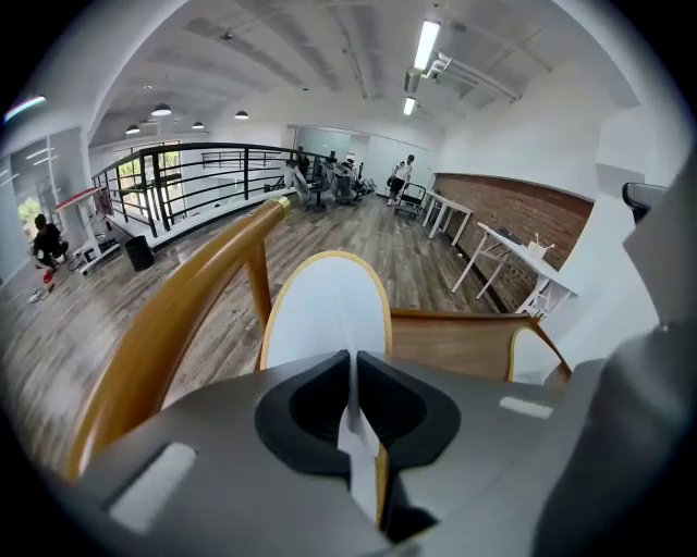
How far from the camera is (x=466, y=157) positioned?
8.481ft

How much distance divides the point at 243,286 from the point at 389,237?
2.034 metres

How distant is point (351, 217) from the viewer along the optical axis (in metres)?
2.871

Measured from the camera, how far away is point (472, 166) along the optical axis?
7.788 ft

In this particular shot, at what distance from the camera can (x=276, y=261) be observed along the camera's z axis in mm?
1383

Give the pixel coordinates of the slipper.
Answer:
[535, 354]

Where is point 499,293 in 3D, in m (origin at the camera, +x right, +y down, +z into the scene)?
(1.769, 0.237, 1.558)

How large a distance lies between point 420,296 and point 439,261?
102.6 cm

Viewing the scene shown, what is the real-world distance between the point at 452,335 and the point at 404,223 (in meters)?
3.481

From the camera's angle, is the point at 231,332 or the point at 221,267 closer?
the point at 221,267

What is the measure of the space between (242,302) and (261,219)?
1062 mm

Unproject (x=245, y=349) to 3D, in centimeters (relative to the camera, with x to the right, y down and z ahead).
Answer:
(-55.2, 40.3, 73.4)

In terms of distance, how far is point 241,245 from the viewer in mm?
104

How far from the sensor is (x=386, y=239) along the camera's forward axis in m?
2.337

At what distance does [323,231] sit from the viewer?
212.7 centimetres

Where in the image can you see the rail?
[175,317]

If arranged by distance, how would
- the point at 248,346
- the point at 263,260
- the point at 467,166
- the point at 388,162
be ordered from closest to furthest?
the point at 263,260, the point at 248,346, the point at 467,166, the point at 388,162

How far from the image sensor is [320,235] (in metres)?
1.990

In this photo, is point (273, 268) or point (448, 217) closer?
point (273, 268)
